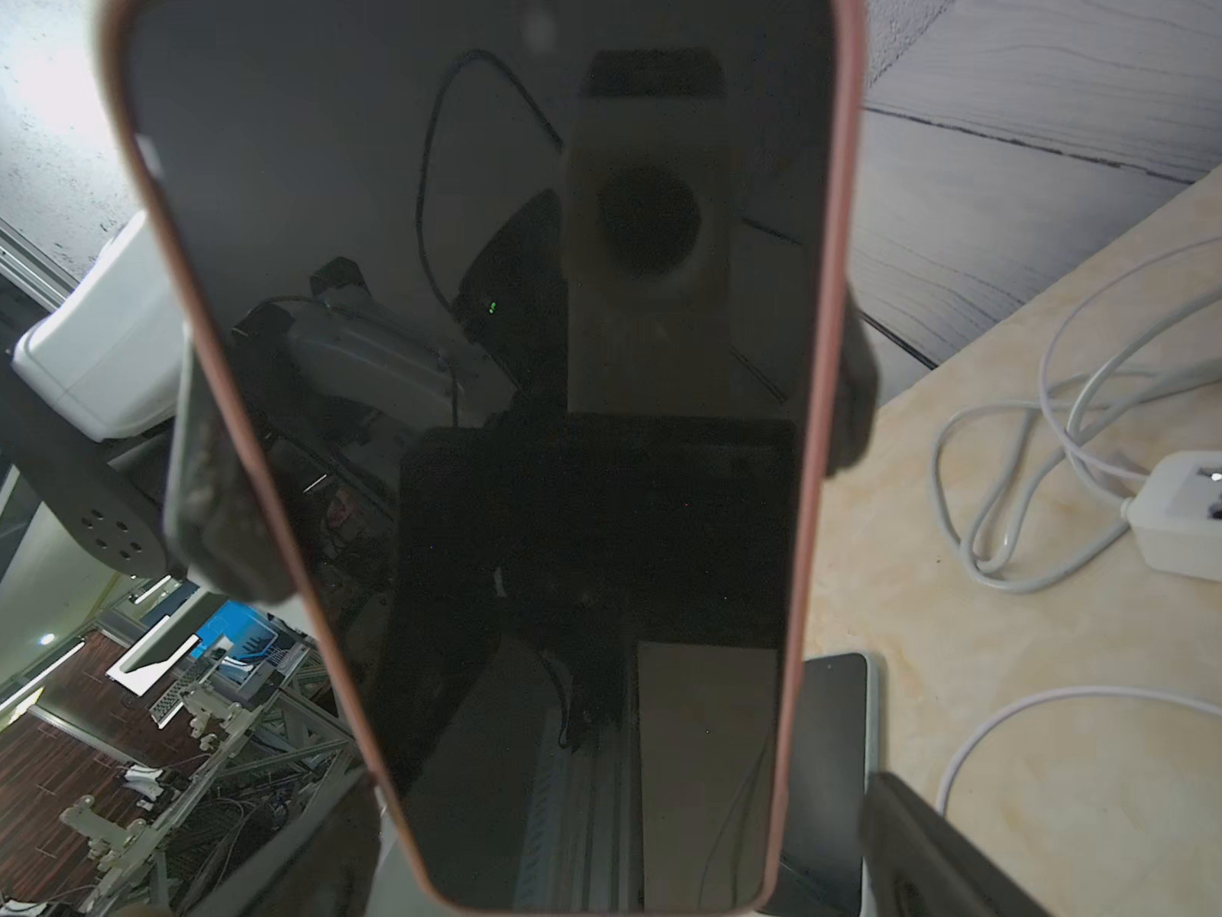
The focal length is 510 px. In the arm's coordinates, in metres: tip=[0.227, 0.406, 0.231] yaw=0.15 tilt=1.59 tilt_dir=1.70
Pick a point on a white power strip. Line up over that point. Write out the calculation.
White power strip: pixel (1220, 513)
Spot straight below the gripper: (627, 778)
Error right in the picture ≈ 0.182 m
Error up in the picture ≈ 0.133 m
Picture right, in the arm's axes = (cos(yaw), sin(yaw)) = (cos(0.15), sin(0.15)) = (0.989, 0.149)
Picture up, in the arm's axes = (-sin(yaw), cos(yaw)) = (-0.149, 0.989)
Move = error right * picture right + error up * picture up = 0.182 * (0.989, 0.149) + 0.133 * (-0.149, 0.989) = (0.160, 0.159) m
Target = tip + move = (0.227, 0.406) + (0.160, 0.159) = (0.387, 0.565) m
Length of the move = sqrt(0.160^2 + 0.159^2) = 0.226 m
Lined up before moving (within 0.02 m)? 0.226 >= 0.02, so no
